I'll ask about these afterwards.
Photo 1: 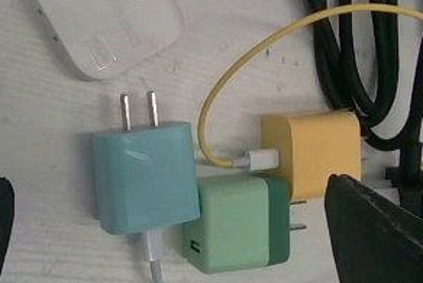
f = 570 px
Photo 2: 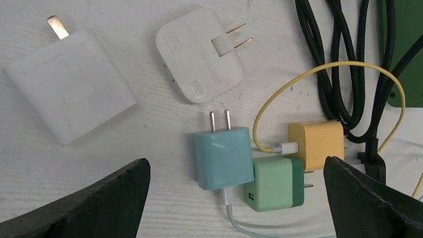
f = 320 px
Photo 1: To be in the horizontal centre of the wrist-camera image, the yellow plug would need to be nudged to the left.
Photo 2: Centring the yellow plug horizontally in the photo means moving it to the left.
